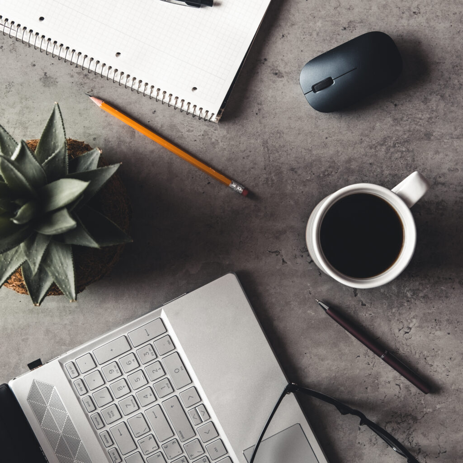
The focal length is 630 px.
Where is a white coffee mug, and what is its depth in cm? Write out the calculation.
Location: (400, 207)
Edges: (316, 264), (428, 186)
Size in pixels = sqrt((428 - 316)^2 + (264 - 186)^2) = 136 px
Actual size: about 12.1 cm
Depth = focal length * actual size / size in pixels = 630 * 12.1 / 136 = 56.1 cm
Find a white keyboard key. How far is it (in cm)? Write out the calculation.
Location: (178, 418)
Edges: (168, 399), (188, 439)
Size in pixels = sqrt((188 - 168)^2 + (439 - 399)^2) = 45 px
Actual size: about 4.3 cm
Depth = focal length * actual size / size in pixels = 630 * 4.3 / 45 = 60.2 cm
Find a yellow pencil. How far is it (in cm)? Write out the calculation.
Location: (172, 148)
Edges: (90, 96), (247, 193)
Size in pixels = sqrt((247 - 90)^2 + (193 - 96)^2) = 185 px
Actual size: about 18.2 cm
Depth = focal length * actual size / size in pixels = 630 * 18.2 / 185 = 62.0 cm
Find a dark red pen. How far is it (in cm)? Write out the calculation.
Location: (376, 348)
Edges: (315, 299), (429, 390)
Size in pixels = sqrt((429 - 315)^2 + (390 - 299)^2) = 146 px
Actual size: about 14.6 cm
Depth = focal length * actual size / size in pixels = 630 * 14.6 / 146 = 63.0 cm
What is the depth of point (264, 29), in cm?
62.4
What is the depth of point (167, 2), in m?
0.604
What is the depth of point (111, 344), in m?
0.605
